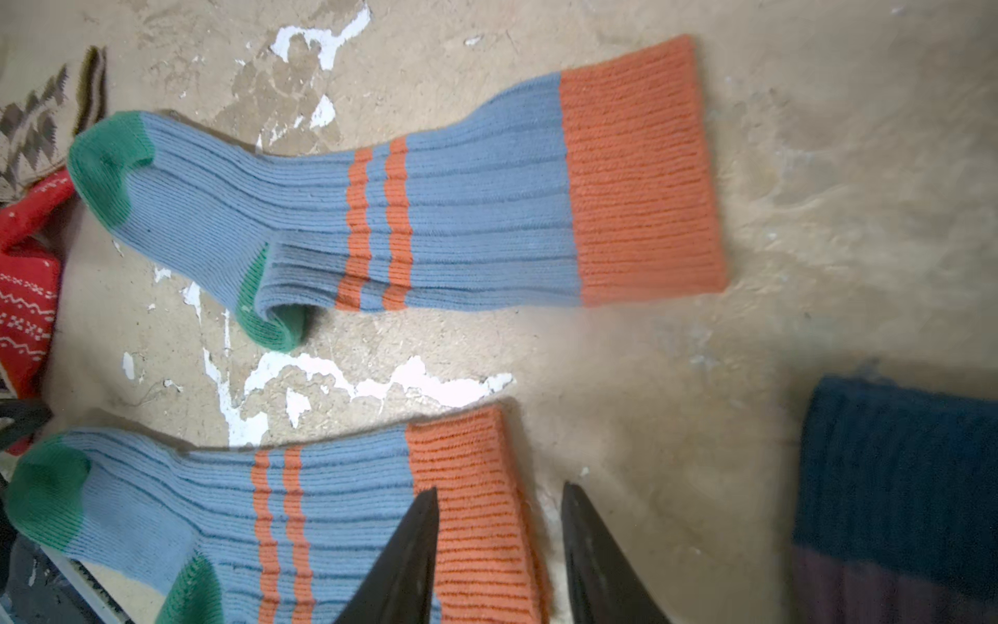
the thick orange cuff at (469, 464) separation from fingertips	30 millimeters
